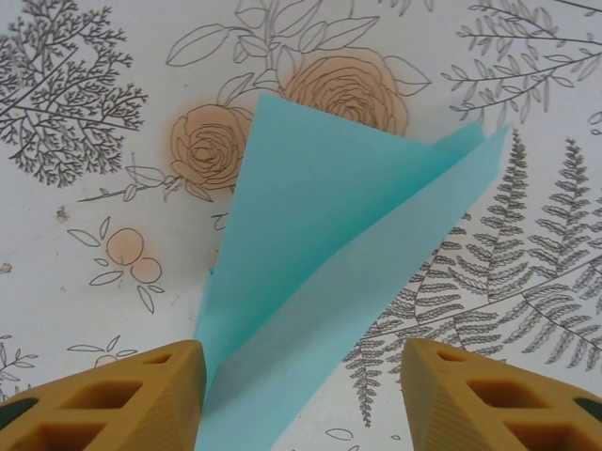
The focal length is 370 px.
Q1. What is the distance between the camera and the plane near (349, 235)? No need to be exact.
A1. 0.11 m.

Q2. Could you estimate how far point (304, 311) is from the camera? No need to be exact.
A2. 0.12 m.

Q3. Please compute the straight-line distance between the plane near (349, 235) and point (304, 311). No need to be exact.
A3. 0.03 m.

Q4. How distant is point (287, 160) from point (560, 331)? No need to be exact.
A4. 0.11 m.

Q5. From the viewpoint of this shot, is point (134, 68) under 0.052 m away? Answer yes or no.
A5. No.

Q6. camera to point (255, 186) distance pls
No need to be exact.
A6. 0.11 m.

Q7. What depth does the camera see point (560, 331) at? No need to be exact.
A7. 0.13 m.

